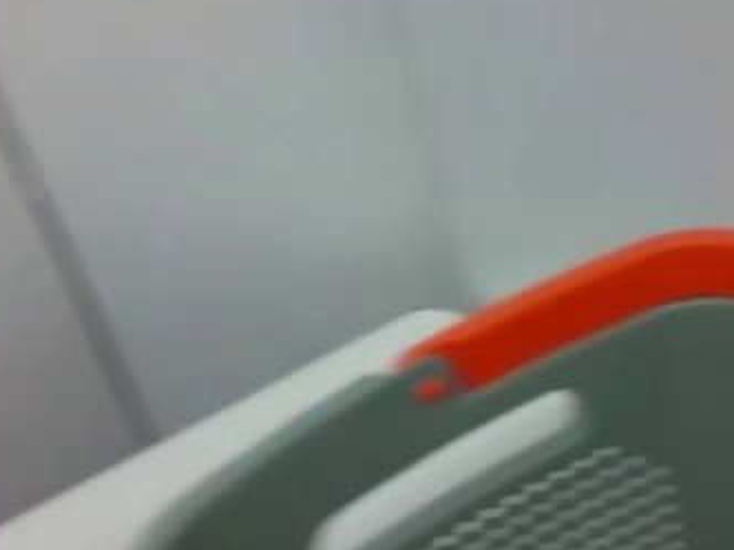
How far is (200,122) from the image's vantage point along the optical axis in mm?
742

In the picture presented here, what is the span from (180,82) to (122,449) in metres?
0.24

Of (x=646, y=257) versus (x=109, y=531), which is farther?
(x=109, y=531)

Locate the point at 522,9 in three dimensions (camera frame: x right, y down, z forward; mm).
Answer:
(71, -121, 610)

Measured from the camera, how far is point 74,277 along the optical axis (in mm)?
754

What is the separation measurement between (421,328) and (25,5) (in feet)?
0.92

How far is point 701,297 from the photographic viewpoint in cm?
48.1

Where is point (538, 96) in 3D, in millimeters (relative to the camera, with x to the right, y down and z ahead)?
(81, -85, 635)

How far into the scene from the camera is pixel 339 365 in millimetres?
764

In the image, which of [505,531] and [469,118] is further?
[469,118]

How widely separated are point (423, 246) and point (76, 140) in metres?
0.24

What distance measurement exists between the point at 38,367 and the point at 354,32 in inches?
10.23

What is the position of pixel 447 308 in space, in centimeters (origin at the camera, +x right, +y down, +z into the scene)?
(5.1, 2.1, 84.5)

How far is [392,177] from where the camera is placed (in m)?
0.82

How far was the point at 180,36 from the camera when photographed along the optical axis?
0.71 meters

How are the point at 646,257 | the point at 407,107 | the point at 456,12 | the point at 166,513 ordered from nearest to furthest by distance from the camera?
the point at 166,513 → the point at 646,257 → the point at 456,12 → the point at 407,107

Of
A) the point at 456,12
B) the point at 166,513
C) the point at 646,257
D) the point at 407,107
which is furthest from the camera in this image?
the point at 407,107

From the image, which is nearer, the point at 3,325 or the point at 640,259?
the point at 640,259

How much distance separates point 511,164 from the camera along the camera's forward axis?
690 mm

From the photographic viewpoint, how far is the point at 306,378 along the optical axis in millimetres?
762

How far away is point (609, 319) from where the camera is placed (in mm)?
482

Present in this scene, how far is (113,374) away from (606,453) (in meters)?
0.38

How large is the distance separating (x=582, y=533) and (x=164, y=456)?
0.28 meters
